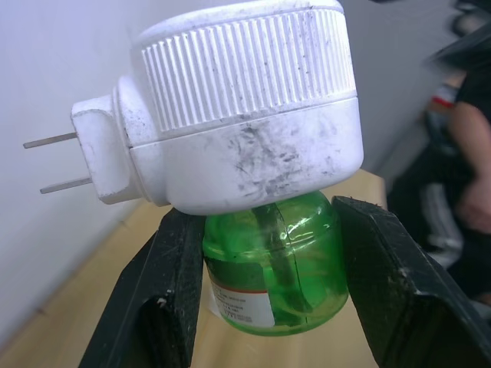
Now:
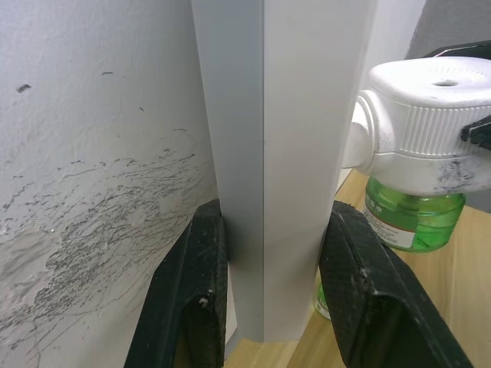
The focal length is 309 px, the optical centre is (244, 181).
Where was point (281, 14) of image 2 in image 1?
out of view
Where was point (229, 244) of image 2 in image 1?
on the gripper
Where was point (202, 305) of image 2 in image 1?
on the gripper
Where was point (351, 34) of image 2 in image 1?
out of view
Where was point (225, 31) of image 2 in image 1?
out of view
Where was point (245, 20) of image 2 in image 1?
out of view
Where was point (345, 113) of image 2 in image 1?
moved
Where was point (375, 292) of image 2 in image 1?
on the gripper
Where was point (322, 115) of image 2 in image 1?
out of view
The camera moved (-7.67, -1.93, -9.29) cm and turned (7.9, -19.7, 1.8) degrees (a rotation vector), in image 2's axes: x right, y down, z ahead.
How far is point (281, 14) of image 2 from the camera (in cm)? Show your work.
In image 1: out of view, so can't triangulate
Estimated depth ≈ 5.2 cm
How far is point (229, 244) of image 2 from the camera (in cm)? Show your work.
In image 1: it moves with the camera, so can't triangulate
Estimated depth ≈ 8.2 cm
